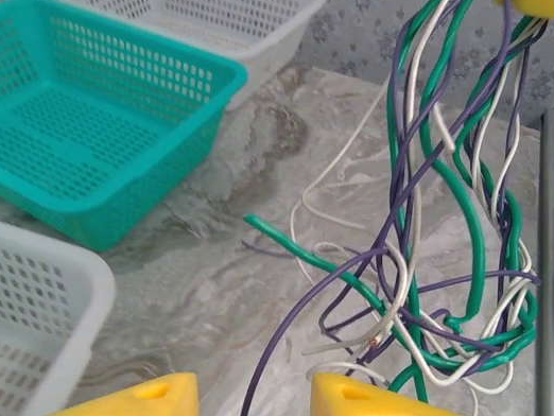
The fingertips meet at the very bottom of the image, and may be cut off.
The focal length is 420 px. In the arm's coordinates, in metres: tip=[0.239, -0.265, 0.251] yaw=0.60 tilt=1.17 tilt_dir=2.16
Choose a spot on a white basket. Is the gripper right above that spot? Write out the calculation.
White basket: pixel (7, 305)
Going straight down, the gripper lands: below the image
Offset right in the image ≈ -0.187 m
Offset up in the image ≈ 0.139 m
Image right, in the arm's axes = (cos(yaw), sin(yaw)) = (cos(0.60), sin(0.60)) = (0.825, 0.565)
Image up, in the arm's axes = (-sin(yaw), cos(yaw)) = (-0.565, 0.825)
Move = offset right × image right + offset up × image up = -0.187 × (0.825, 0.565) + 0.139 × (-0.565, 0.825) = (-0.233, 0.009) m
Target = tip + move = (0.239, -0.265) + (-0.233, 0.009) = (0.006, -0.256) m
Length of the move = √((-0.233)² + 0.009²) = 0.233 m
Lined up (within 0.02 m)? 0.233 ≥ 0.02, so no
